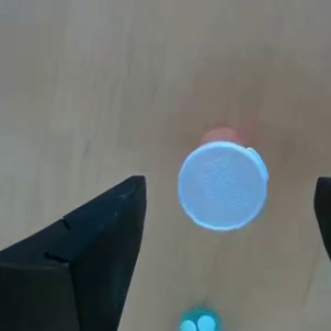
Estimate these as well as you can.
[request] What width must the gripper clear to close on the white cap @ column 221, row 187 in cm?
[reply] 2.7 cm
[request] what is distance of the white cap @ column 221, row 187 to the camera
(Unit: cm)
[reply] 10.1 cm
